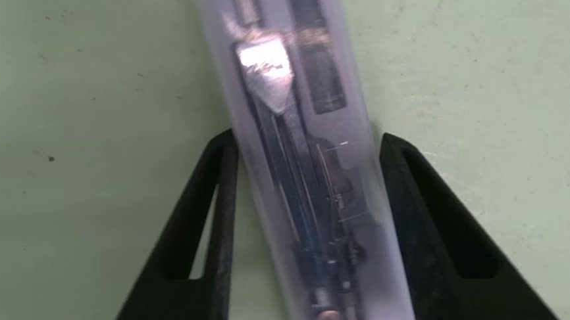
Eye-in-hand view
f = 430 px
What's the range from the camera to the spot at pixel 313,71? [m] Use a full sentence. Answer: From where the picture was taken, the spot at pixel 313,71 is about 0.116 m away.
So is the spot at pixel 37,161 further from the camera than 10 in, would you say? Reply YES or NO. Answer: NO
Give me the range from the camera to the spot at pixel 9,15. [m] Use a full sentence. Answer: The camera is separated from the spot at pixel 9,15 by 0.110 m.
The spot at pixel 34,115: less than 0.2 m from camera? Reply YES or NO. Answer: YES
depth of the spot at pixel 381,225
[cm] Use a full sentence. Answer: From where the picture was taken, the spot at pixel 381,225 is about 12.7 cm away.
